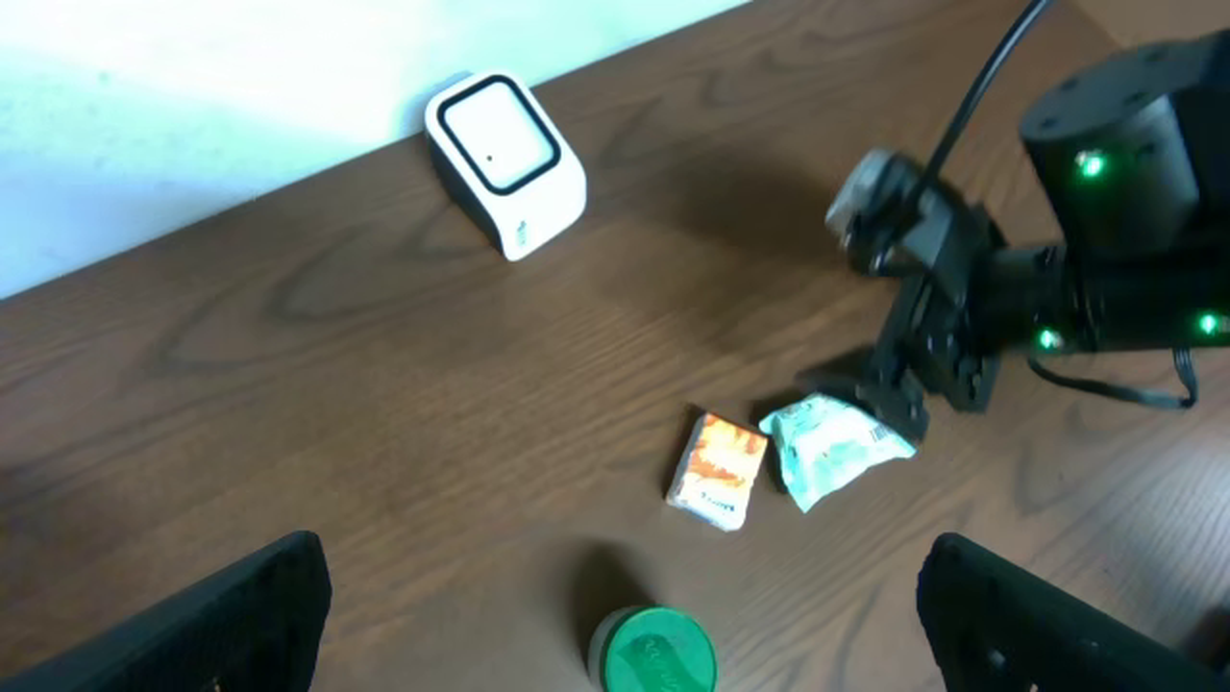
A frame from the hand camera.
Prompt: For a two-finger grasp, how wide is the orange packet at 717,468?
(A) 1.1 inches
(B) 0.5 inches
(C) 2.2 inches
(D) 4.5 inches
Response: C

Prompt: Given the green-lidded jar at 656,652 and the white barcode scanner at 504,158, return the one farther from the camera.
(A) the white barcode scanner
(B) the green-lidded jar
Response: A

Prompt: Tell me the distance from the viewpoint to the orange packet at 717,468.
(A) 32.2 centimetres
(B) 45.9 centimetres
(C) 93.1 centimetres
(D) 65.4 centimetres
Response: B

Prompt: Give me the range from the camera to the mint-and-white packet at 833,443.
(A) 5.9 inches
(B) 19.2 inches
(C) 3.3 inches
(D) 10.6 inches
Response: B

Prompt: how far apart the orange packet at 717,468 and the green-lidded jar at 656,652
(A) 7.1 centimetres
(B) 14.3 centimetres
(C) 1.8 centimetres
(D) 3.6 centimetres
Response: B

